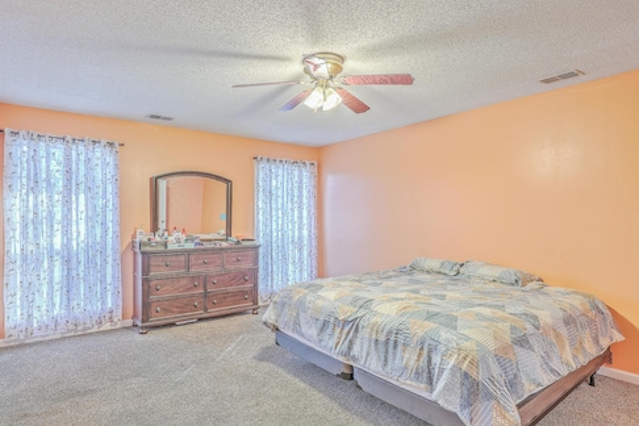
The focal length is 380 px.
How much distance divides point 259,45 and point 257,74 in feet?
1.71

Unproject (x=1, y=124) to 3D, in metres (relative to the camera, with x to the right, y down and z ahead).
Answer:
(-3.32, -0.93, 3.76)

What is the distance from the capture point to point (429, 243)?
4.77m

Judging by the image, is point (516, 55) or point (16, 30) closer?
point (16, 30)

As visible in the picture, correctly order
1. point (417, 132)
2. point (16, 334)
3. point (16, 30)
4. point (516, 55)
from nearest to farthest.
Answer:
1. point (16, 30)
2. point (516, 55)
3. point (16, 334)
4. point (417, 132)

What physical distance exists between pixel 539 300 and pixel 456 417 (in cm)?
131

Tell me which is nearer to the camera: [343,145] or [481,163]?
[481,163]

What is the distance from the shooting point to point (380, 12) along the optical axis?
2.27 metres

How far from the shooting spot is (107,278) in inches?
170

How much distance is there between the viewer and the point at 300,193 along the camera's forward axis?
6.12 metres

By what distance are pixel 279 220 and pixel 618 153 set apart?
4.03m

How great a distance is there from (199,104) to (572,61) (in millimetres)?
3320

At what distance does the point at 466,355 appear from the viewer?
6.90ft

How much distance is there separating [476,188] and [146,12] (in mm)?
3585

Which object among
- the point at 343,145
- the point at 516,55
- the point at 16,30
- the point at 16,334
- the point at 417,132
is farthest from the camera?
the point at 343,145

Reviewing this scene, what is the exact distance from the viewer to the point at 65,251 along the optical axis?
4.00 metres

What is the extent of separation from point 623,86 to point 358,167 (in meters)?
3.11

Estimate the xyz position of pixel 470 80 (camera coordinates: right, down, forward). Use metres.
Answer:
(1.30, -1.15, 3.43)

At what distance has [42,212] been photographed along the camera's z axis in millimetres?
3892

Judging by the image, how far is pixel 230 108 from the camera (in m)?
4.10

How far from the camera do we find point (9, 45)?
99.7 inches

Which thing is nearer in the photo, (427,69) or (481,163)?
(427,69)

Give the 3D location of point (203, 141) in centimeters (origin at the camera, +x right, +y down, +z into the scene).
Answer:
(-163, -100, 521)
